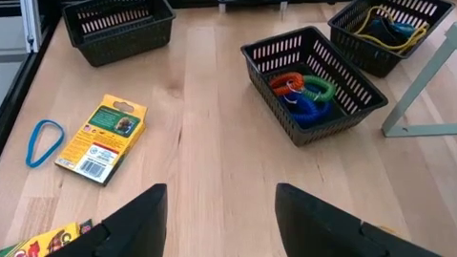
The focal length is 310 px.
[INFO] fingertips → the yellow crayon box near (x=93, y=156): 29.5 centimeters
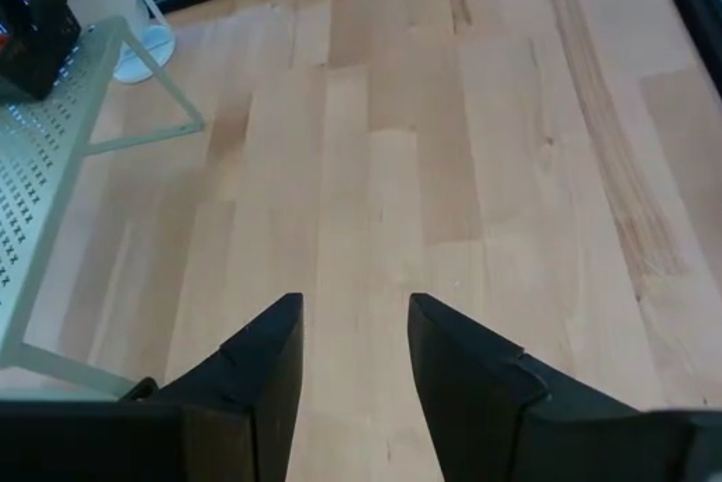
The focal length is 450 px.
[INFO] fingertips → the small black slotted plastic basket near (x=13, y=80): 39.7 centimeters
